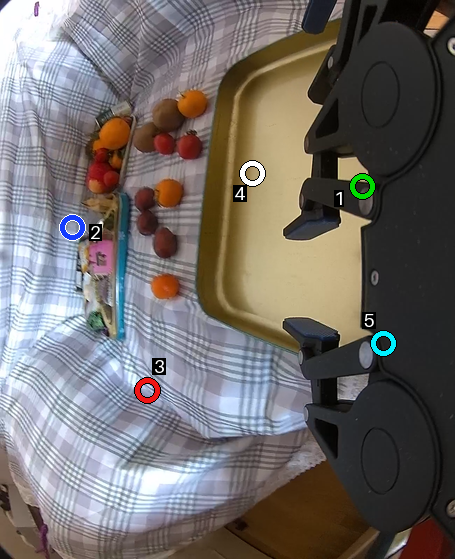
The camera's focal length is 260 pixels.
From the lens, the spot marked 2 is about 58.3 centimetres away.
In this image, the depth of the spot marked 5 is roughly 5.4 centimetres.
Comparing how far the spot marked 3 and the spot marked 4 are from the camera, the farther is the spot marked 3.
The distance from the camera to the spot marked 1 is 6.1 centimetres.
